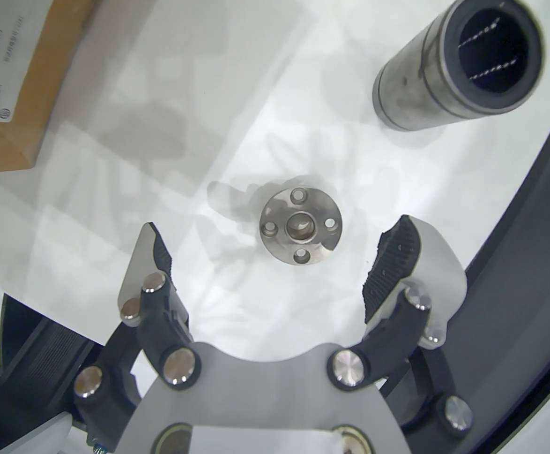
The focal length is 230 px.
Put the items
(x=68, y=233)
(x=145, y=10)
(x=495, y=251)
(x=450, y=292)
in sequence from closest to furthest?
(x=450, y=292)
(x=145, y=10)
(x=68, y=233)
(x=495, y=251)

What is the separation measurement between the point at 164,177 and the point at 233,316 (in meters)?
0.130

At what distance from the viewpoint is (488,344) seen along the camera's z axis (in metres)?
0.416

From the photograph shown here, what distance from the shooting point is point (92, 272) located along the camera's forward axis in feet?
0.638

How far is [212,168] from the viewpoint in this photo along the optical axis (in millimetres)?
165

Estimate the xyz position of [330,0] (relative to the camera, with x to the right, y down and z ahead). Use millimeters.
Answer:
(38, -154, 134)

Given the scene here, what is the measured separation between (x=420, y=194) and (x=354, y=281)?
8.6 centimetres

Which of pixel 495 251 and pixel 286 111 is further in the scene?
pixel 495 251

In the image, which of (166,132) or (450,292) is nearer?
(450,292)

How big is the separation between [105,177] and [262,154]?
0.415ft

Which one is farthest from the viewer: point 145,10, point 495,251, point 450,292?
point 495,251

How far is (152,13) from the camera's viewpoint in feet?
0.448

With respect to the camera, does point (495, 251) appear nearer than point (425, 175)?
No

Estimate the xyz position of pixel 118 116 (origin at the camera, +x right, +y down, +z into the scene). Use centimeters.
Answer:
(-11.8, -8.3, 15.7)

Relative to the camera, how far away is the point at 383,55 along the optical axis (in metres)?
0.142

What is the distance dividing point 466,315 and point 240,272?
0.474 m

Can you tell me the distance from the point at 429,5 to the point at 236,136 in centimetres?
16.2

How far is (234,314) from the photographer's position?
198mm

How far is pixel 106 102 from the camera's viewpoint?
0.154 metres

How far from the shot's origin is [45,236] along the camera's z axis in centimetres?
18.6

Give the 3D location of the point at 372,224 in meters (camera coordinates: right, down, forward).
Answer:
(0.074, -0.002, 0.173)

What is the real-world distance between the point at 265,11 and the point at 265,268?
0.188 metres

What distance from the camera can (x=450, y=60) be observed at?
0.277 ft
